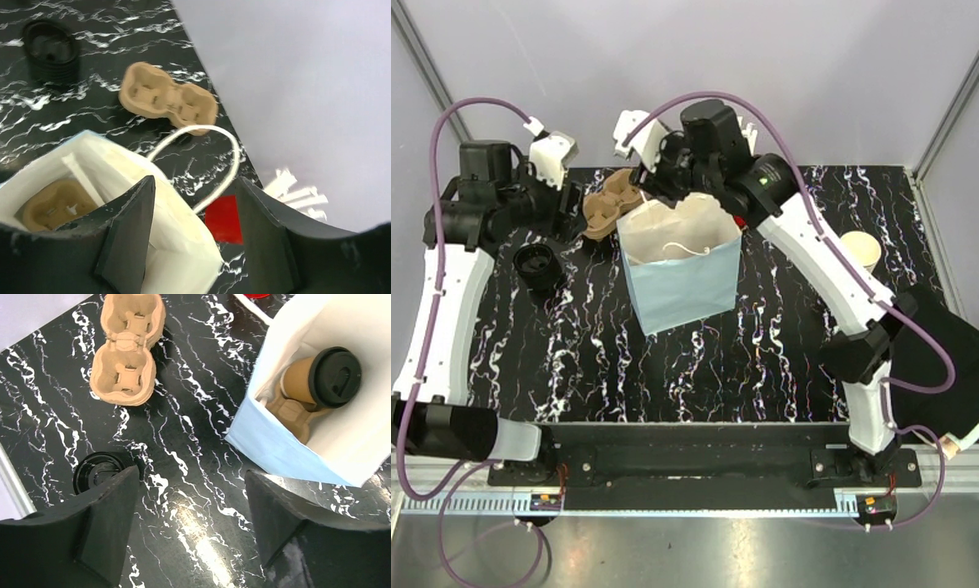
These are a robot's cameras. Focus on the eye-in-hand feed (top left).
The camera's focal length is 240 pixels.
How far off is the surface at (344, 174) from whoever took this picture? No need to be exact. Don't use digits. four hundred seventy-one millimetres
What's the depth to the surface at (194, 167)? No need to be exact. Don't use digits. five hundred eighty-three millimetres
The surface at (148, 66) — depth? No need to be exact. Don't use digits. five hundred eleven millimetres
So how much further back is the surface at (384, 212) than the surface at (210, 277), then? No need to be exact. Don't use digits. one hundred seventy-six millimetres
What's the depth to the surface at (70, 9)? No need to be exact. Don't use digits. five hundred forty millimetres
Say the depth of the surface at (180, 119). No need to be exact. Don't use digits. five hundred twenty-one millimetres
Let me check the distance from the surface at (194, 167) to the surface at (210, 277). No need to be exact. Don't use digits. three hundred thirty-five millimetres
